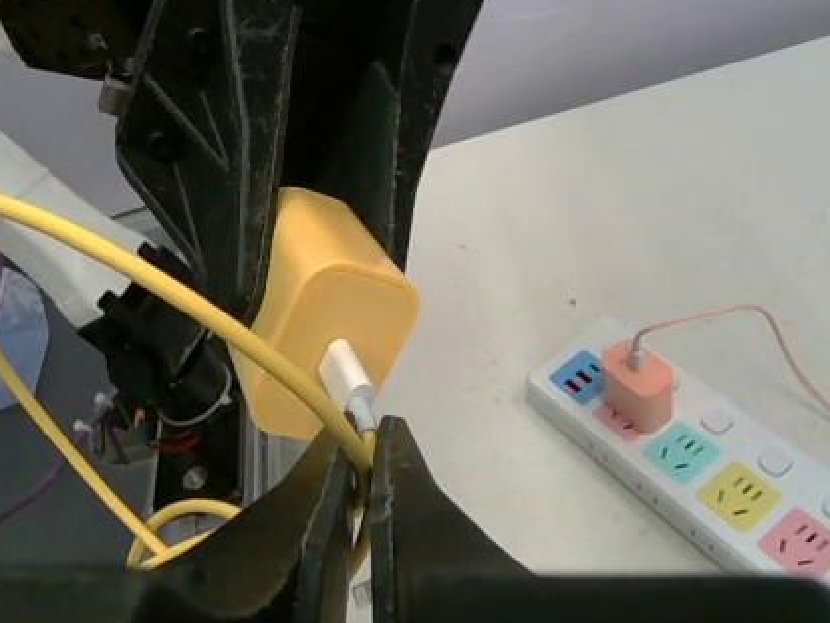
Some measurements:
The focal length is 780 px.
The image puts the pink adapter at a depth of 0.46 meters.
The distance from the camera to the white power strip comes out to 0.44 meters.
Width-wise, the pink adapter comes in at 0.05 meters.
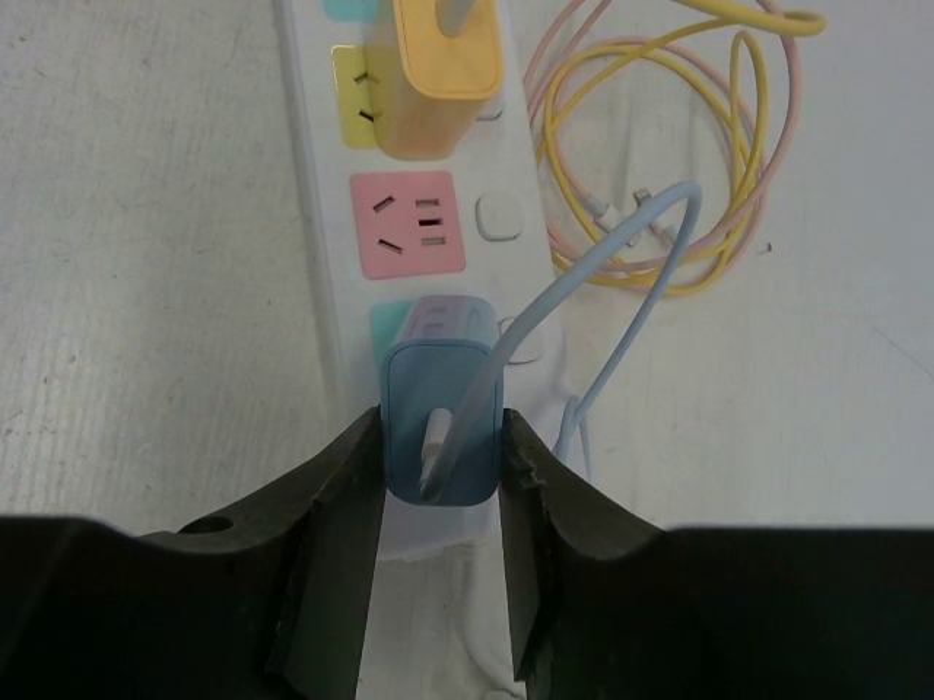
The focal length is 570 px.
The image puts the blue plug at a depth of 0.13 meters.
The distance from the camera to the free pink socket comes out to 0.18 meters.
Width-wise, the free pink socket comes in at 0.03 meters.
